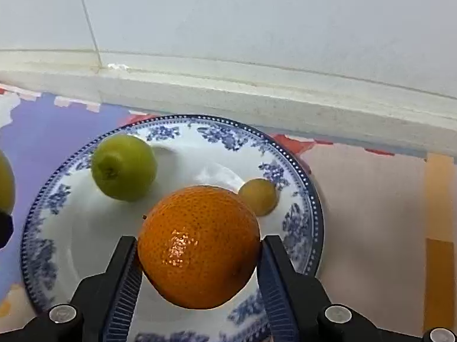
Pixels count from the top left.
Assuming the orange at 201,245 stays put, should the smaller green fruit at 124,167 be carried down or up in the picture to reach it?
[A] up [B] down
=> [B]
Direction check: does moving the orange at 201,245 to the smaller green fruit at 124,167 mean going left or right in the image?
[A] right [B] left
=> [B]
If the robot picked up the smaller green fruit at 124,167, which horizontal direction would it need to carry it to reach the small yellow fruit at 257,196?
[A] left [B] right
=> [B]
